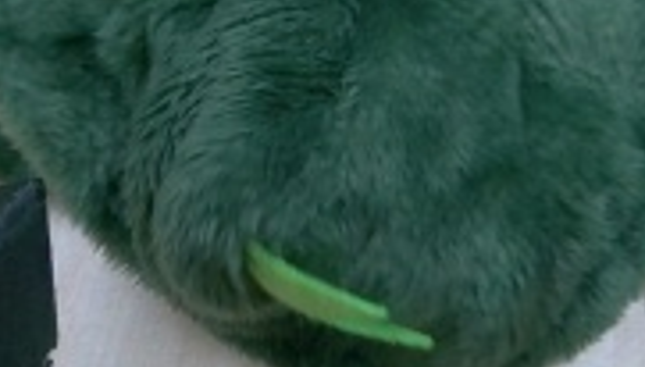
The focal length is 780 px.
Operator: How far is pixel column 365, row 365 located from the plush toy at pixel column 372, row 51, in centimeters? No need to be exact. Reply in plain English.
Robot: Around 5 cm.
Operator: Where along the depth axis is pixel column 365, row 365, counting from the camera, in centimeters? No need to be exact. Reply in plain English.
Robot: That's 12 cm.
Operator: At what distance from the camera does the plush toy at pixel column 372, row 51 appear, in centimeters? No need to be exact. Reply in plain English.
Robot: Approximately 10 cm.
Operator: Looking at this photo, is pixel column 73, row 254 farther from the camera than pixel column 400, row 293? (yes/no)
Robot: yes
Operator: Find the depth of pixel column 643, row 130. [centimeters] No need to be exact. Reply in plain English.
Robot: Estimated at 11 cm.
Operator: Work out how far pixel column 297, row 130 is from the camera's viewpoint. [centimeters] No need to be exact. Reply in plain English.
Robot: Estimated at 10 cm.
